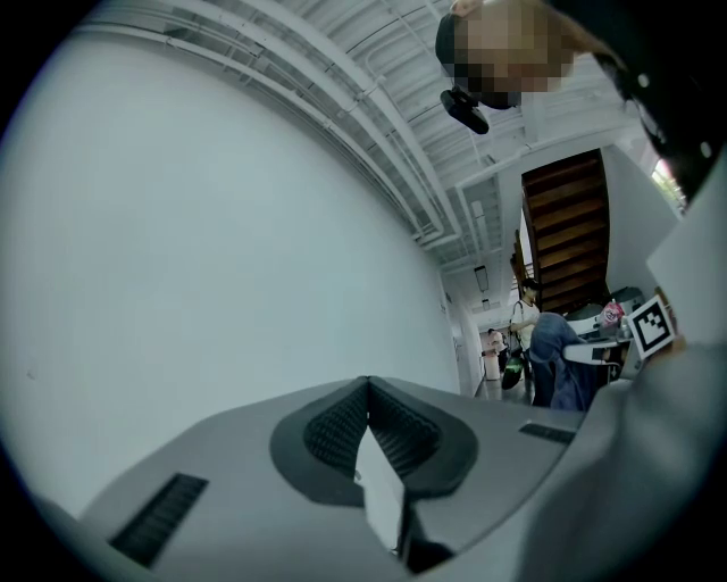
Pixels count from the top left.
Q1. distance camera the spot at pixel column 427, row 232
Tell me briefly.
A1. Looking through the camera, the spot at pixel column 427, row 232 is about 1847 millimetres away.

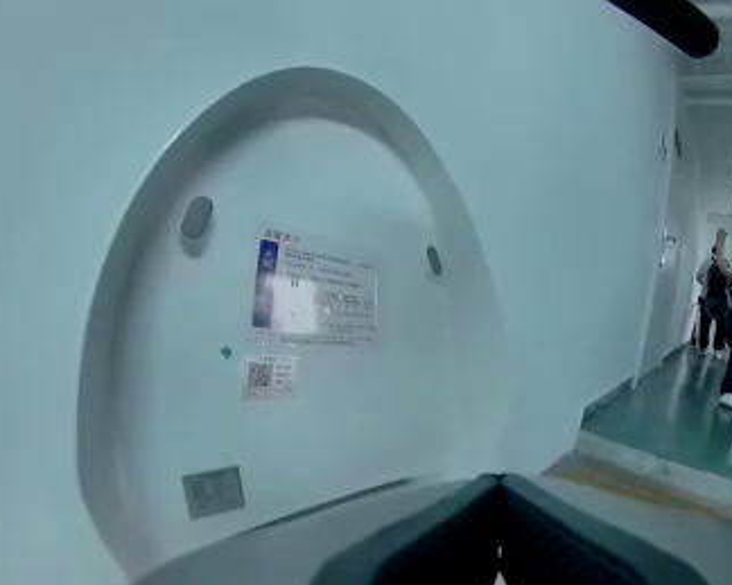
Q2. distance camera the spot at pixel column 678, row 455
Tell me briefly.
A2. Looking through the camera, the spot at pixel column 678, row 455 is about 789 millimetres away.

